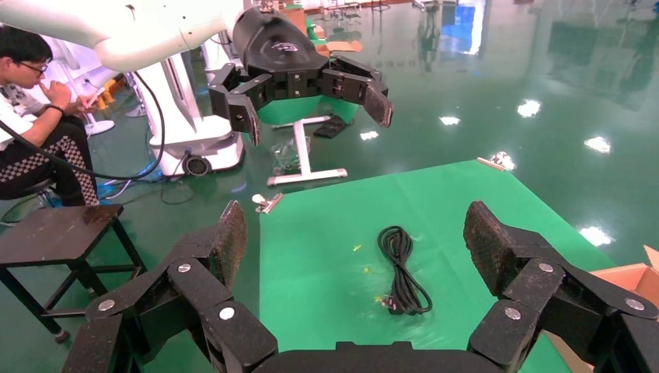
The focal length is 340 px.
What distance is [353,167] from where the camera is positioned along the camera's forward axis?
7.268 ft

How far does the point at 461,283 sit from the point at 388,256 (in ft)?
0.42

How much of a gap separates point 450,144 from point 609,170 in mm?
849

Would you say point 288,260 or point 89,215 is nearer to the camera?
point 288,260

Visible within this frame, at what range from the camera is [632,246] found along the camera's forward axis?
138.8 centimetres

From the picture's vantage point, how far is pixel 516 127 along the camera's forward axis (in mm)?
2281

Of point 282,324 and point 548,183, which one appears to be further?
point 548,183

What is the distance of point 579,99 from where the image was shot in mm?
2525

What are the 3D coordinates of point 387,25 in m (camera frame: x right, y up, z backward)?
(0.786, 2.338, -4.778)

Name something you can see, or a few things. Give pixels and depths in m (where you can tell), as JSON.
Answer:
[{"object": "seated person", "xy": [31, 116]}, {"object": "coiled black data cable", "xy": [402, 268]}, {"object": "stool", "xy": [62, 224], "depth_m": 1.232}]

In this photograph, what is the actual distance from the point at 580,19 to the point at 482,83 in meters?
2.65

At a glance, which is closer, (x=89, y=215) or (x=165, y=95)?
(x=89, y=215)

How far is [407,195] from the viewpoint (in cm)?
78.1

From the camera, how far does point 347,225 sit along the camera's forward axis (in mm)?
709

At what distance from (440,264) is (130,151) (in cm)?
307.2

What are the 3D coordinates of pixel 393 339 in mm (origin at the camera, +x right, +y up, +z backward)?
(90, -217, -491)

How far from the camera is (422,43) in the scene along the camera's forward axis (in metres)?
4.02

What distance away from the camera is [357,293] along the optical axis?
564mm
